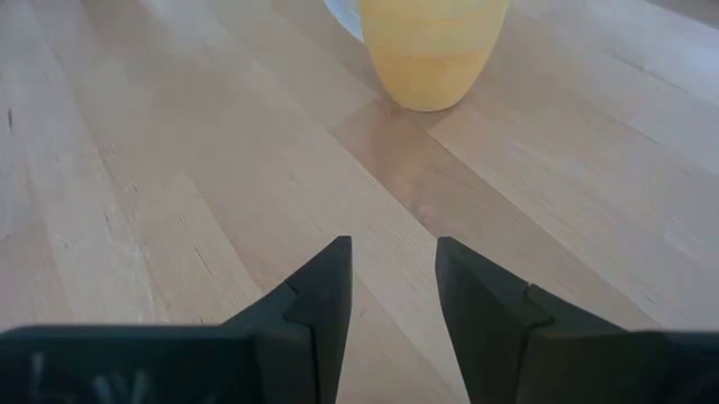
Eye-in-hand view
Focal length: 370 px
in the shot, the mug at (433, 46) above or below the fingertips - Above
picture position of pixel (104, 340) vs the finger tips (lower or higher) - Lower
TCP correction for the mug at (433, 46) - Right: 3 centimeters / up: 6 centimeters
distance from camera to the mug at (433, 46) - 19 centimeters
